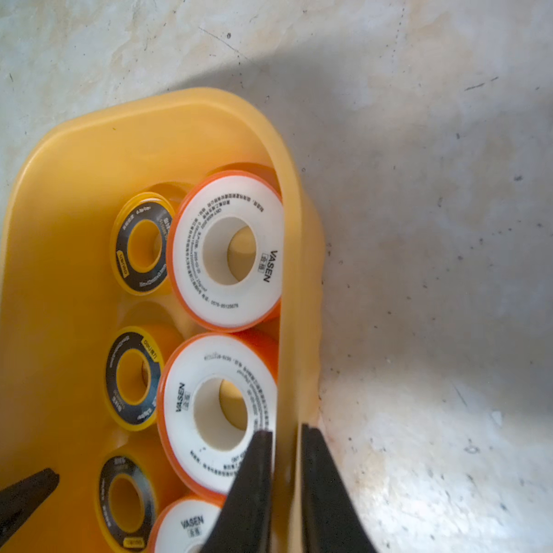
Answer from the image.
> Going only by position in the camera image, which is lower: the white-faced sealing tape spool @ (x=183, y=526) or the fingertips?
The white-faced sealing tape spool @ (x=183, y=526)
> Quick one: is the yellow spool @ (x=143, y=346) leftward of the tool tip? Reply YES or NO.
YES
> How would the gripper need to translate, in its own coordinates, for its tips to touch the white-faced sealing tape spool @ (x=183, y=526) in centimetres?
Left by 4.4 cm, then down by 7.7 cm, then forward by 1.6 cm
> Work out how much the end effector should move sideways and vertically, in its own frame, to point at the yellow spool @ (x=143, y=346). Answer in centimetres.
Left by 7.4 cm, then down by 2.3 cm
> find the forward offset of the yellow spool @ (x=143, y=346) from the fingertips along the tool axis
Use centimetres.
7.1 cm
